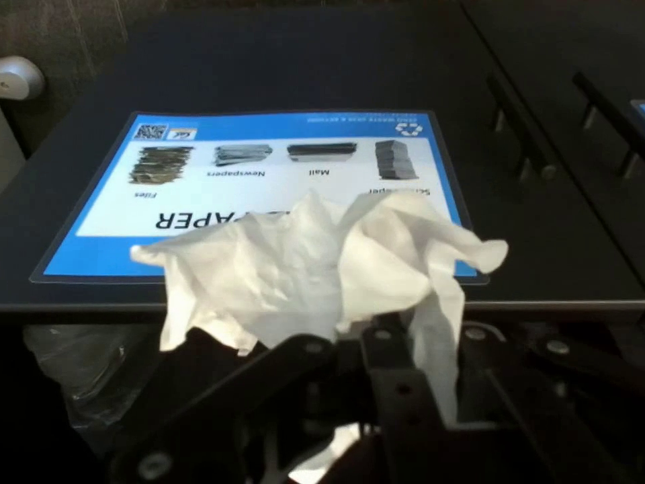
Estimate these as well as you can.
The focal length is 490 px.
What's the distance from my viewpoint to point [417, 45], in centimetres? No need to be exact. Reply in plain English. Measured from the camera, point [417, 45] is 61 centimetres away.
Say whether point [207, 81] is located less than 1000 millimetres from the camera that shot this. Yep
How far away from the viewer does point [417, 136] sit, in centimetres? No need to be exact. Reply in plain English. Point [417, 136] is at a depth of 44 centimetres.
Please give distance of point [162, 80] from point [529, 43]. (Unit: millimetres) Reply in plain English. The real-world distance between point [162, 80] and point [529, 43] is approximately 435 millimetres.
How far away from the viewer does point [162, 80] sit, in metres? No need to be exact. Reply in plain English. From where the picture was taken, point [162, 80] is about 0.54 metres away.
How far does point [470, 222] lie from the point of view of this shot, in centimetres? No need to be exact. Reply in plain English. Relative to the camera, point [470, 222] sits at a depth of 35 centimetres.
